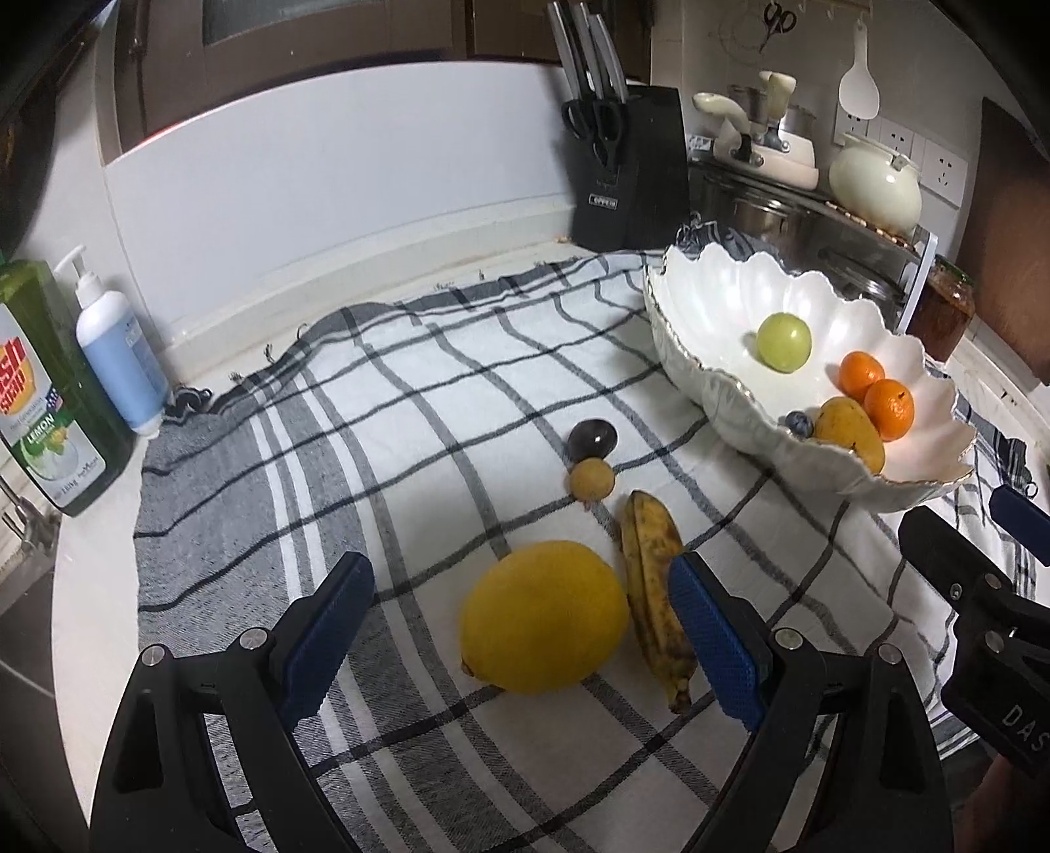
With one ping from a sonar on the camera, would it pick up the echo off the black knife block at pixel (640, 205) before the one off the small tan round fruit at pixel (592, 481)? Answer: no
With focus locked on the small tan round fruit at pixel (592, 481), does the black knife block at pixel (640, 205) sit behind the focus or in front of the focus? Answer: behind the focus
